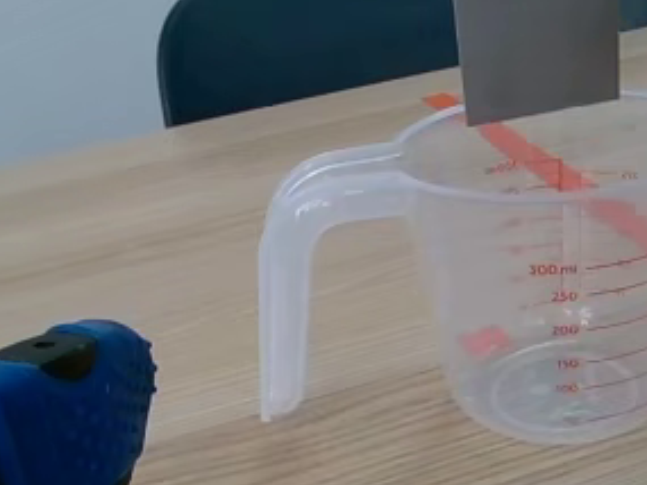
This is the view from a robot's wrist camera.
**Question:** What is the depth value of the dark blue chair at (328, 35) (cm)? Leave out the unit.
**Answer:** 75.6

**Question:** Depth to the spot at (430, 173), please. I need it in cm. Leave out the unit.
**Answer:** 26.7

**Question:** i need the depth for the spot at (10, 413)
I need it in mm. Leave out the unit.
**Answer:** 90

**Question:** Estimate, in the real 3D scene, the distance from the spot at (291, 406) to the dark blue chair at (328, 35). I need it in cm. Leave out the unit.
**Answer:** 50.8

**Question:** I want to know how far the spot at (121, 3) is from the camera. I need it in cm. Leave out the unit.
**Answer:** 123.1

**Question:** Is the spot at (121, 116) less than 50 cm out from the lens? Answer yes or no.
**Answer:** No.

